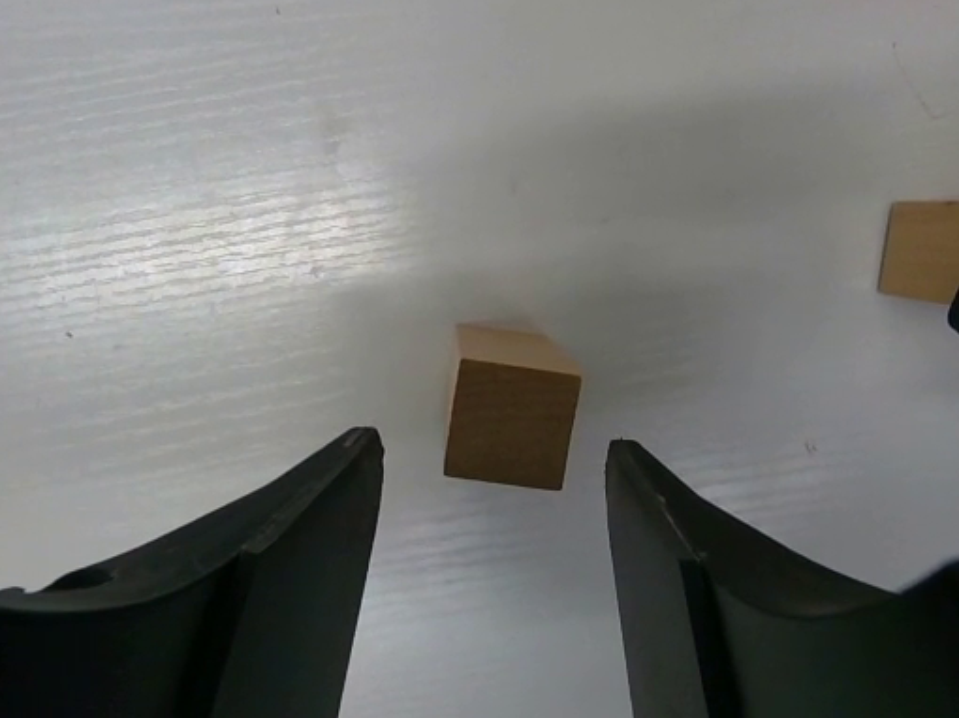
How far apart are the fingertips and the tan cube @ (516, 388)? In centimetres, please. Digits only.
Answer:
1.4
